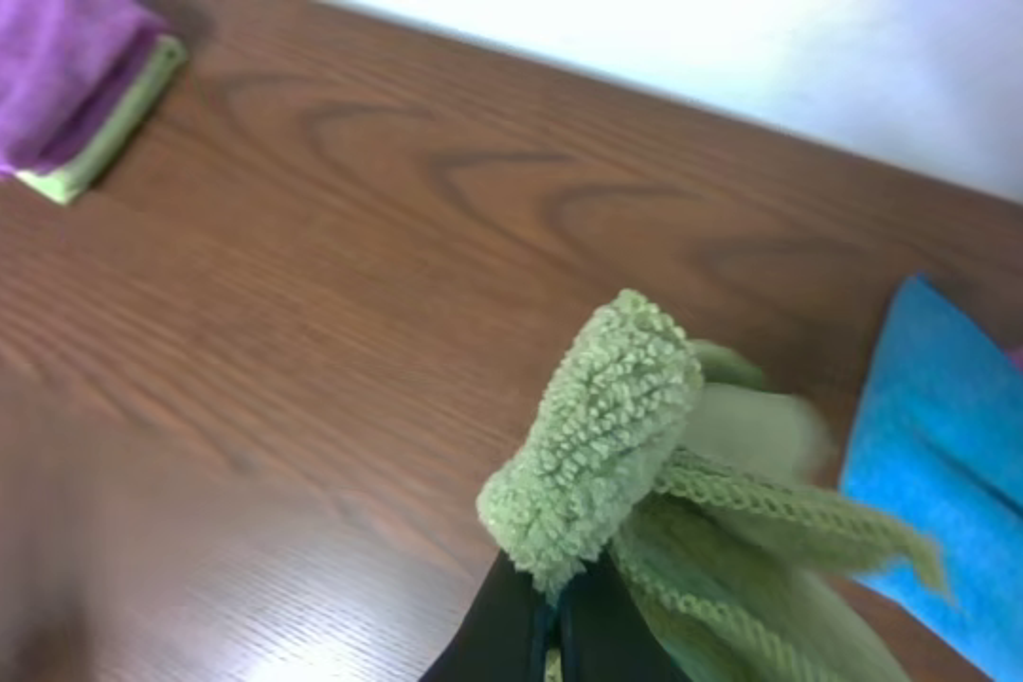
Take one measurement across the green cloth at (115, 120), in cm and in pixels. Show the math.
True size: about 15.3 cm
Endpoints: (40, 192), (185, 54)
Size in the image = sqrt((185 - 40)^2 + (192 - 54)^2) = 200 px
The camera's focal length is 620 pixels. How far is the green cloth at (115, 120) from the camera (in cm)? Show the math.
Distance = focal length * true size / size in the image = 620 * 15.3 / 200 = 47.4 cm
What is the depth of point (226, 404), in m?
0.417
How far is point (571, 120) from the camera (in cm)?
44.1
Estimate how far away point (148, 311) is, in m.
0.439
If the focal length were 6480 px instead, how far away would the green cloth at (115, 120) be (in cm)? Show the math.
Distance = focal length * true size / size in the image = 6480 * 15.3 / 200 = 495.7 cm
